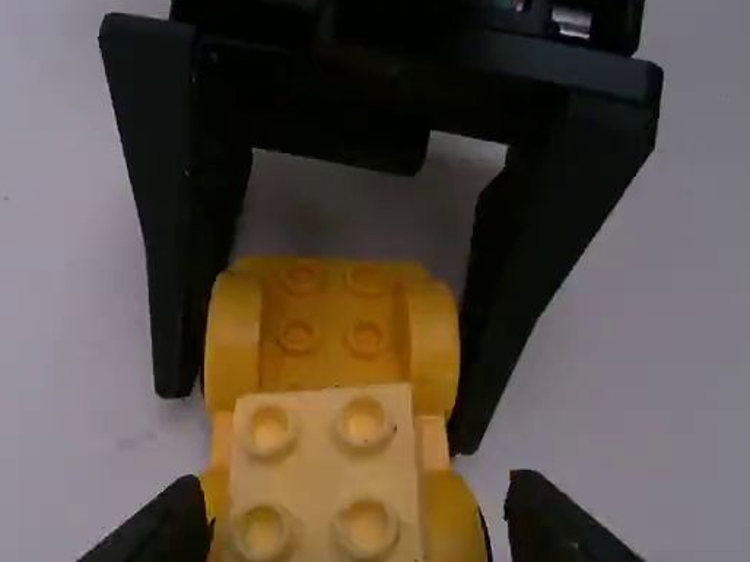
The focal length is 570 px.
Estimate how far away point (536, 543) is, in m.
0.08
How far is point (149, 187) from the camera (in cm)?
11.5
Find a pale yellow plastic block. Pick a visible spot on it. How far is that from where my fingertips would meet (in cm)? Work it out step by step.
Where the fingertips would meet: pixel (359, 505), depth ≈ 9.5 cm
Pale yellow plastic block: pixel (320, 534), depth ≈ 8.9 cm
Ahead = object depth − fingertip depth = 8.9 − 9.5 = -0.6 cm
Right of the fingertips ≈ -0.6 cm
Down from the fingertips ≈ 0.3 cm
Distance = √(ahead² + right² + down²) = √((-0.6)² + (-0.6)² + 0.3²) = 0.9 cm
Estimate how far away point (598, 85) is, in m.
0.11
